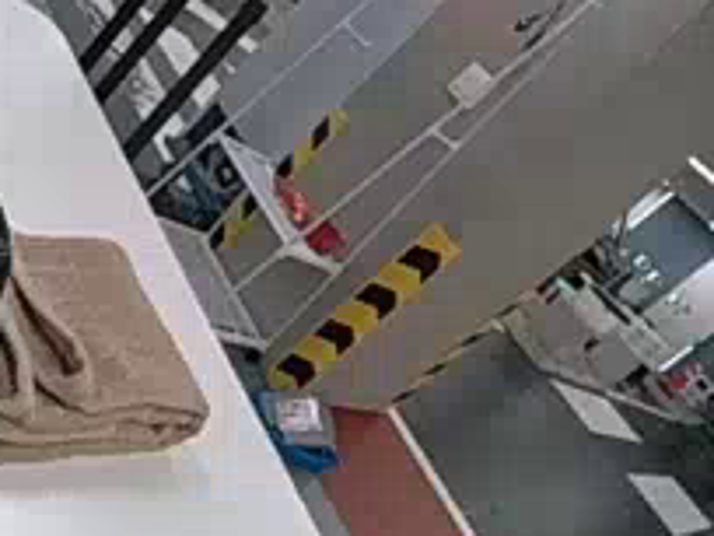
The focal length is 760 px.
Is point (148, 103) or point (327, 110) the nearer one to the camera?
point (327, 110)

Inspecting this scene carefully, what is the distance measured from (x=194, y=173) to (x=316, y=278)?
2.639ft

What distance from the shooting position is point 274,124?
113.70 inches

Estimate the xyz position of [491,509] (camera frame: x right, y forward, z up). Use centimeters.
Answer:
(58.3, 350.5, -107.1)

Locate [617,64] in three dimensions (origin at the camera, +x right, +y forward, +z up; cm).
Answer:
(73.5, 225.6, 58.3)

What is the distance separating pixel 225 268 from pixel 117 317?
2.297 meters

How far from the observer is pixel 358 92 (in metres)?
2.717

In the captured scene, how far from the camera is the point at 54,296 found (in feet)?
1.722

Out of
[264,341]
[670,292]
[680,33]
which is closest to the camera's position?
[680,33]

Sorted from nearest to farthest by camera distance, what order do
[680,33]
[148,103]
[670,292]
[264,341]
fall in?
1. [680,33]
2. [264,341]
3. [148,103]
4. [670,292]

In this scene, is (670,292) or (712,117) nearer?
(712,117)

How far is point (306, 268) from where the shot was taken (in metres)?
2.609

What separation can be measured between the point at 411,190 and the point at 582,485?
10.951ft

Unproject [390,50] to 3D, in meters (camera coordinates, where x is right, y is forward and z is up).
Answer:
(0.110, 2.722, 0.776)

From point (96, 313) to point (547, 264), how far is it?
253.9cm

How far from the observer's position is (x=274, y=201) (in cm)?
242.2

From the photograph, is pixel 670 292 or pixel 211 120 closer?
pixel 211 120

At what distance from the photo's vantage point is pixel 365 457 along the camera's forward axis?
2.862 metres

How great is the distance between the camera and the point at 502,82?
95.48 inches

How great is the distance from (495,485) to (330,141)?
2.002m

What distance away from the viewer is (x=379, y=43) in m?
2.738

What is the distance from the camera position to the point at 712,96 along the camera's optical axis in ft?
8.487

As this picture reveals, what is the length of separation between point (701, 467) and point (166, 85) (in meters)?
9.001
